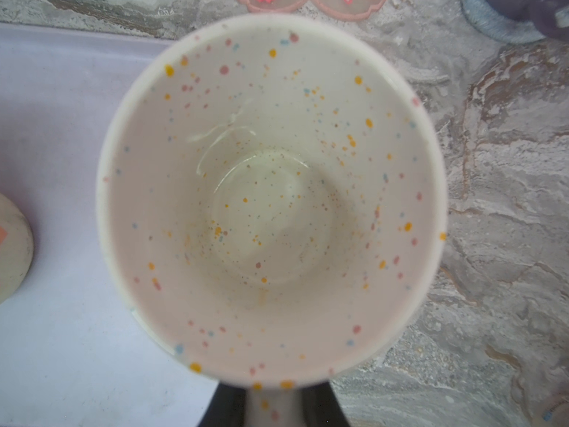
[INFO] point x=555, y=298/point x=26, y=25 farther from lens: point x=555, y=298
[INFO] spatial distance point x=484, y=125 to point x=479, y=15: 7.5 centimetres
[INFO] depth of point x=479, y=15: 18.8 centimetres
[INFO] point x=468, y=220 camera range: 19.4 centimetres
